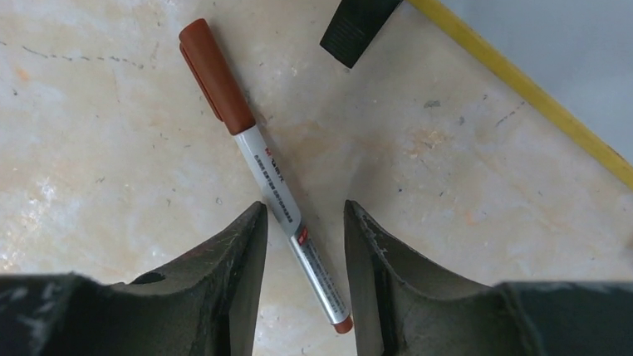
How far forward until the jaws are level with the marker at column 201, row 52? 3.2 centimetres or so.
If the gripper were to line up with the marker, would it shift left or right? My answer: left.
